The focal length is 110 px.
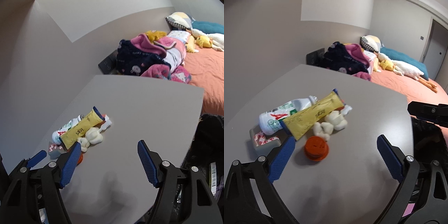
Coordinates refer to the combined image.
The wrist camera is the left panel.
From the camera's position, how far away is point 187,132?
0.172 metres

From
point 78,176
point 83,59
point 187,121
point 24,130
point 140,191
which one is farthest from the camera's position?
point 83,59

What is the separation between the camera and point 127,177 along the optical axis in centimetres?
17.7

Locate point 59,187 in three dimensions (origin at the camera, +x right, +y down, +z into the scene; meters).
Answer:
(-0.037, 0.053, 0.055)

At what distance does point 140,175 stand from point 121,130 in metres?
0.115

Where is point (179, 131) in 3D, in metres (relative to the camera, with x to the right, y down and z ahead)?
(0.137, 0.038, 0.183)

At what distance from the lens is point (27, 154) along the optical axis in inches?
15.11

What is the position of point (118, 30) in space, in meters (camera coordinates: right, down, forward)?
(0.043, -0.521, 0.537)

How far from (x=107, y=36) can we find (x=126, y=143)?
1.918ft

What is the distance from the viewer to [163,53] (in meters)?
0.400

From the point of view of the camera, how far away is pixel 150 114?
0.244m

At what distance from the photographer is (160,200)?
1.56 inches

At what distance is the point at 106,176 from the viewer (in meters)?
0.198

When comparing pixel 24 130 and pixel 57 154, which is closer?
pixel 57 154

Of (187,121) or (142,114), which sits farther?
(142,114)

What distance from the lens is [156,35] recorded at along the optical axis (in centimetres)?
49.1

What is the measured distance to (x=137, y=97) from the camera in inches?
11.71

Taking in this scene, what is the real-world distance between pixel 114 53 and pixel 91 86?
0.269 meters

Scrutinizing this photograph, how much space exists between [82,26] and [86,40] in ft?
0.280

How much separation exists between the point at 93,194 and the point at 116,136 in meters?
0.150

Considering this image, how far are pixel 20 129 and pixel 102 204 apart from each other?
0.454 meters

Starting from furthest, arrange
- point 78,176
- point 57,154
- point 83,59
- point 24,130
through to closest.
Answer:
1. point 83,59
2. point 24,130
3. point 57,154
4. point 78,176

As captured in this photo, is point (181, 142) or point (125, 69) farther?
point (125, 69)
